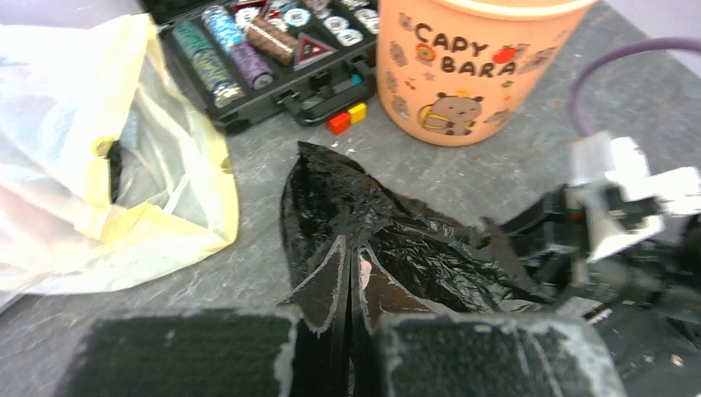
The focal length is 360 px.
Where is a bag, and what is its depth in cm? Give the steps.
Position in the image: (120, 202)
Endpoints: (111, 21), (120, 289)
Apparent size = sqrt((120 - 111)^2 + (289 - 21)^2) = 268 px
Physical size: about 33.0 cm
Distance from the camera = focal length * physical size / apparent size = 360 * 33.0 / 268 = 44.3 cm
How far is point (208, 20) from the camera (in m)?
0.541
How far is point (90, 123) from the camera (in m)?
0.344
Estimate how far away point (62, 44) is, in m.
0.408
